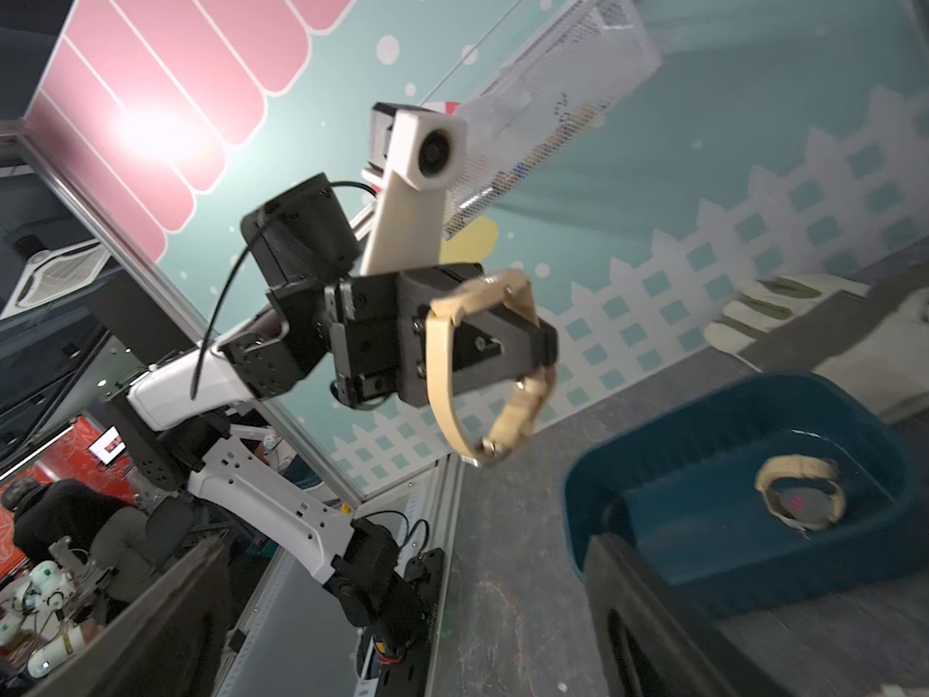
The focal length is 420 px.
* **L/R of the beige watch @ (485, 292) w.r.t. gripper:** right
* **hand-cam up/down offset from the gripper's centerline to the beige watch @ (485, 292):** 2.5 cm up
* **remaining stroke from fingertips to the beige watch @ (485, 292):** 10.3 cm
